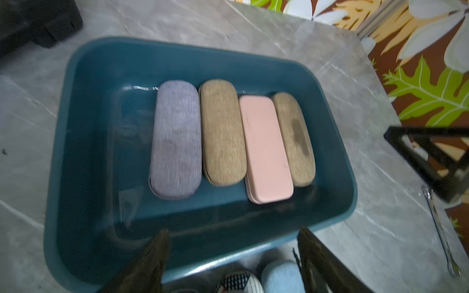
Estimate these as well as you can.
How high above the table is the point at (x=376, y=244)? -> Relative to the table, the height of the point at (x=376, y=244) is 0.000 meters.
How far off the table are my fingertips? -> The tool tip's height over the table is 0.148 meters.
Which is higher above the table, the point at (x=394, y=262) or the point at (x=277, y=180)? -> Of the point at (x=394, y=262) and the point at (x=277, y=180), the point at (x=277, y=180) is higher.
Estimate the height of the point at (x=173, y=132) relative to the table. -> The point at (x=173, y=132) is 0.043 meters above the table.
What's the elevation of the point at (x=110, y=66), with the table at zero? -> Measured up from the table, the point at (x=110, y=66) is at 0.046 meters.
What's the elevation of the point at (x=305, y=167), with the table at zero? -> Measured up from the table, the point at (x=305, y=167) is at 0.035 meters.
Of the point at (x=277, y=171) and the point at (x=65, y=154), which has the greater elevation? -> The one that's higher is the point at (x=65, y=154).
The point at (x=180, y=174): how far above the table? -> Measured up from the table, the point at (x=180, y=174) is at 0.041 meters.
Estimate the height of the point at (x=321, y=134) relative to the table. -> Measured up from the table, the point at (x=321, y=134) is at 0.048 meters.
